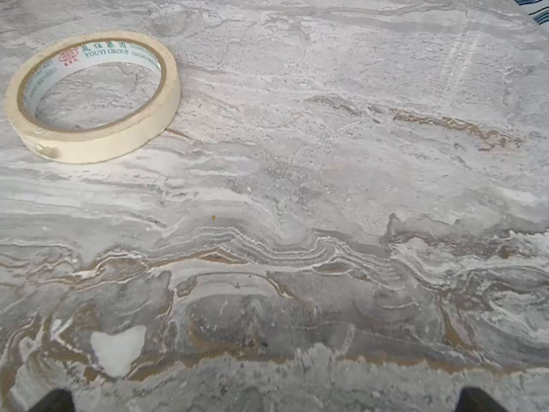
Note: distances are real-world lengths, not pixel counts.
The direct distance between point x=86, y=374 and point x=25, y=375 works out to 23 mm.
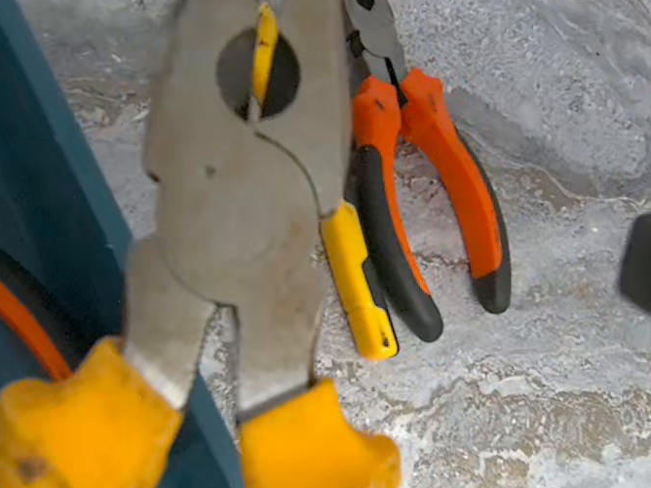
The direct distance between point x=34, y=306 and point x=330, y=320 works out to 95 mm.
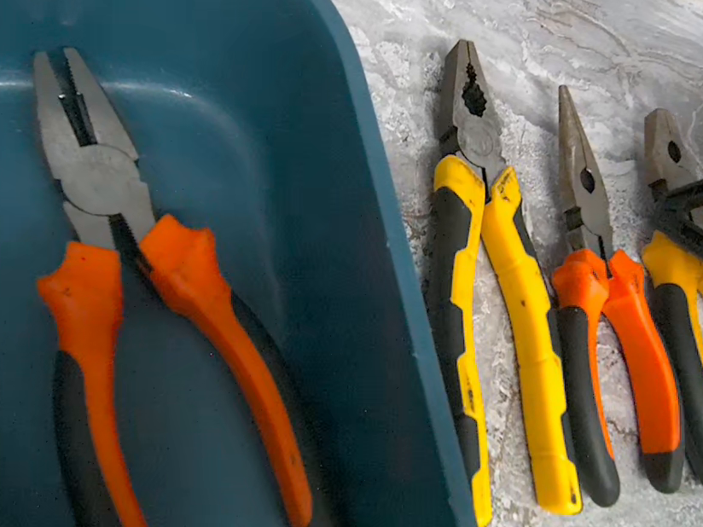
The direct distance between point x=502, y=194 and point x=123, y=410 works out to 146 mm.
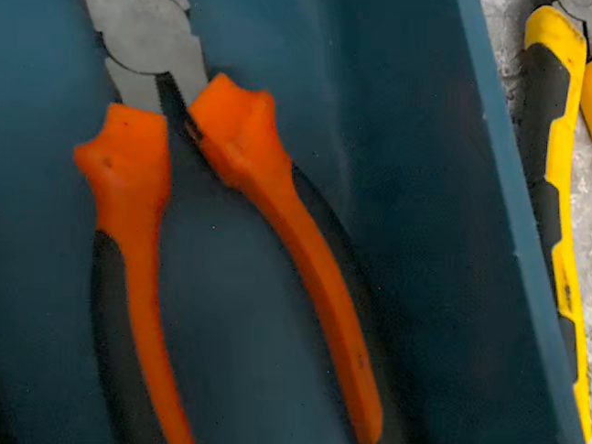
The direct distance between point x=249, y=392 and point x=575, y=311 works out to 90 mm.
